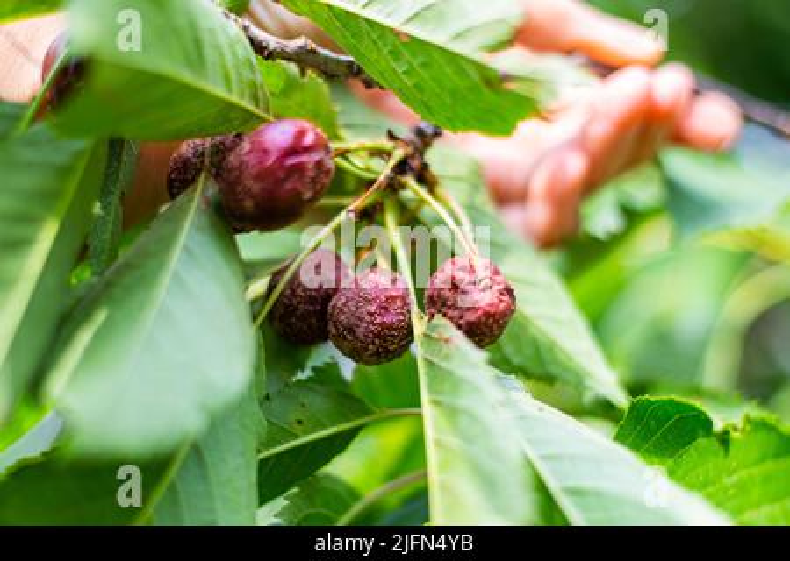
From the viewpoint of this photo, the spot at pixel (x=253, y=198) is twenty-four centimetres away.
The cherry tree branch located at (x=301, y=53) appears at a camera distance of twenty-eight centimetres.
Comparing how far the cherry with grey mold located at (x=276, y=176) and the spot at pixel (x=511, y=63) are from the camera, the farther is the spot at pixel (x=511, y=63).
Between the spot at pixel (x=416, y=6) and the spot at pixel (x=445, y=244), the object deeper in the scene is the spot at pixel (x=445, y=244).
A string stretched from the cherry with grey mold located at (x=276, y=176) to the cherry tree branch located at (x=301, y=53) would measure four centimetres.
The scene depth at the cluster of cherries is twenty-eight centimetres.
The cherry stem located at (x=327, y=234) has a depth from the camera of twenty-seven centimetres.
